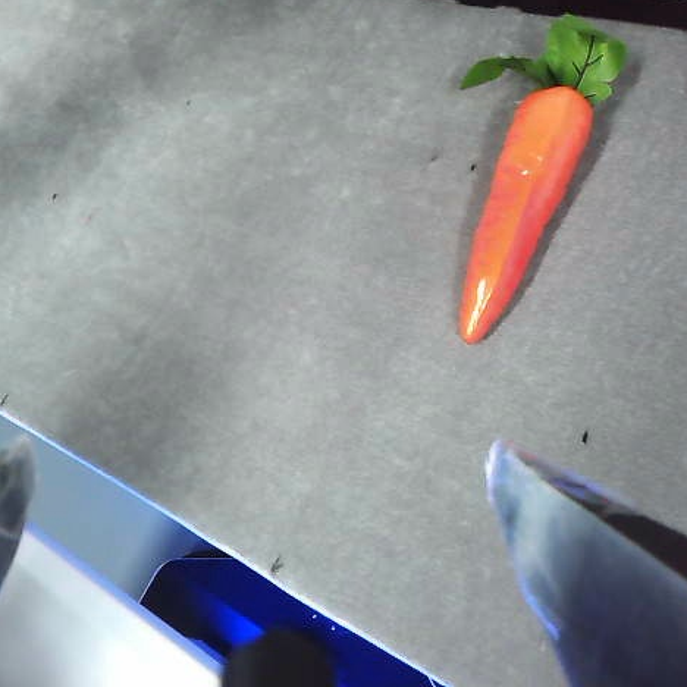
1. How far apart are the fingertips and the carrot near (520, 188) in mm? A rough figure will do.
261
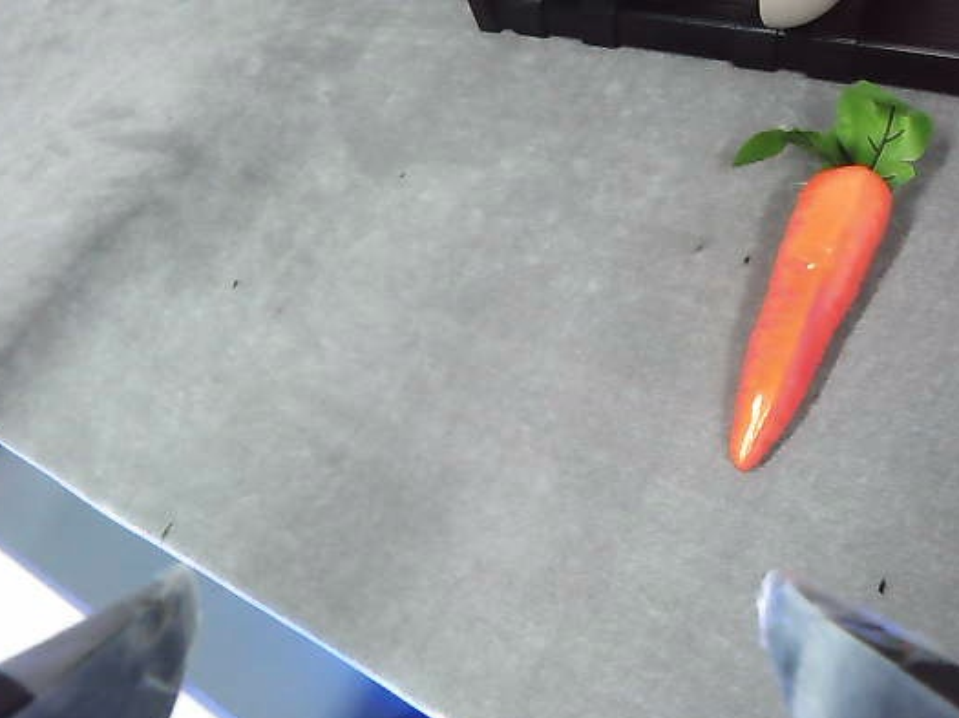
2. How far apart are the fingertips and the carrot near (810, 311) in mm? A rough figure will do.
264
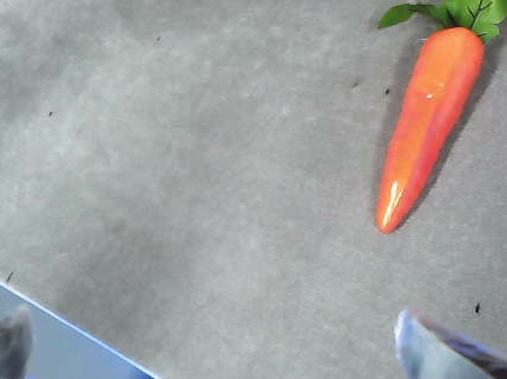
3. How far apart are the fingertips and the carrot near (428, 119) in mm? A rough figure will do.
258
